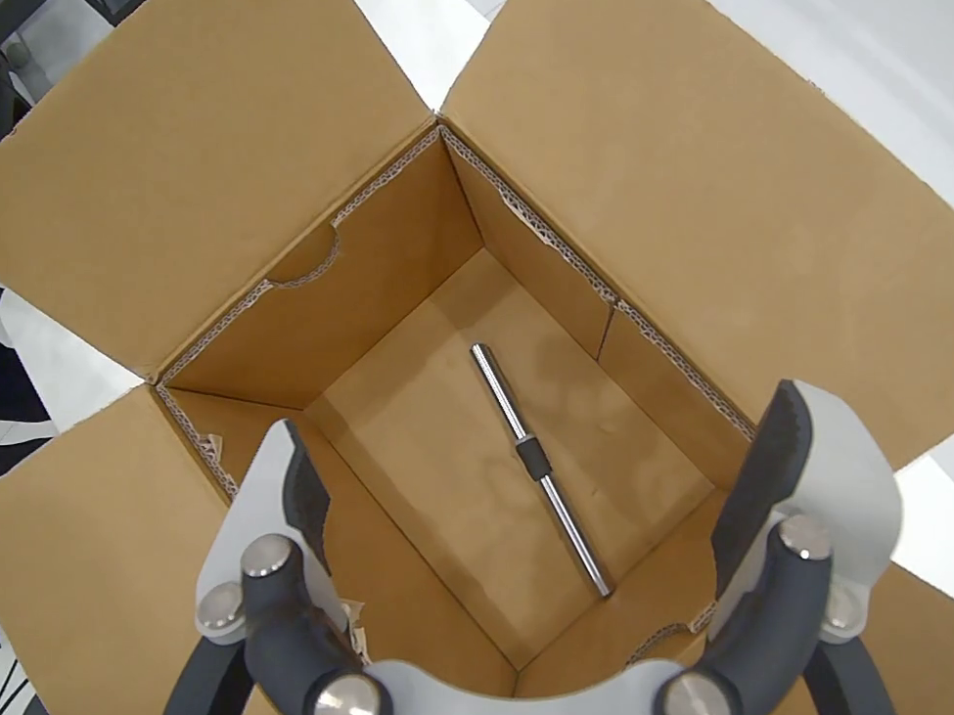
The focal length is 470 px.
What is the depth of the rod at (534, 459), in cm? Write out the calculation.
Physical size: about 21.9 cm
Edge pixels: (476, 343), (603, 596)
Apparent size = sqrt((603 - 476)^2 + (596 - 343)^2) = 283 px
Depth = focal length * physical size / apparent size = 470 * 21.9 / 283 = 36.4 cm
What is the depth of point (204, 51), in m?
0.21
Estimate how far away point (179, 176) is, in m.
0.23
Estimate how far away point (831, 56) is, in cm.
110.4
